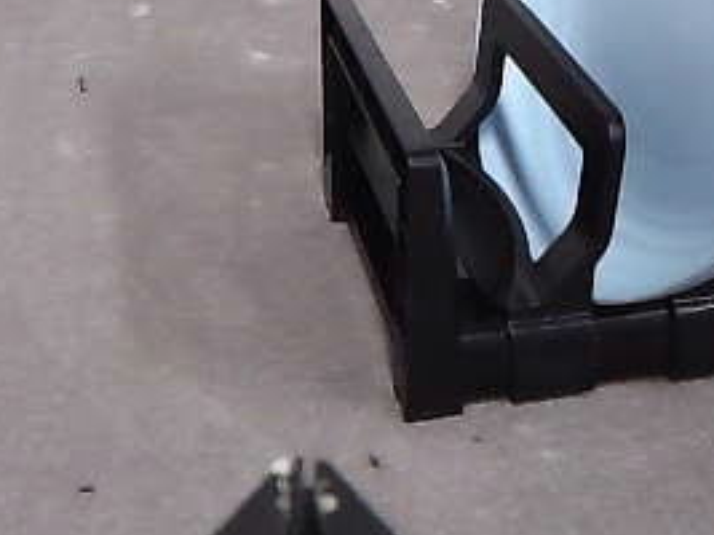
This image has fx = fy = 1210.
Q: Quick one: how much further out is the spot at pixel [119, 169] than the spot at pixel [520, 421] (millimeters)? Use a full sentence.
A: Relative to the spot at pixel [520, 421], the spot at pixel [119, 169] is further back by 117 millimeters.
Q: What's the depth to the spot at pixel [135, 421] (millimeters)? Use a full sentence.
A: The spot at pixel [135, 421] appears at a camera distance of 319 millimeters.
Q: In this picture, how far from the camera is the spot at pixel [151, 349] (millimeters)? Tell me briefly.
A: The spot at pixel [151, 349] sits 346 millimeters from the camera.
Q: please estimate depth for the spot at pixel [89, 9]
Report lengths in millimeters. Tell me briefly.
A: The spot at pixel [89, 9] sits 571 millimeters from the camera.
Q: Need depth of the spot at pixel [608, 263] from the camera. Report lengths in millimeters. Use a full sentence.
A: The z-distance from the camera to the spot at pixel [608, 263] is 327 millimeters.
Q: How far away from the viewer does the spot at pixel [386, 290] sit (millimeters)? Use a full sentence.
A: The distance between the lens and the spot at pixel [386, 290] is 345 millimeters.
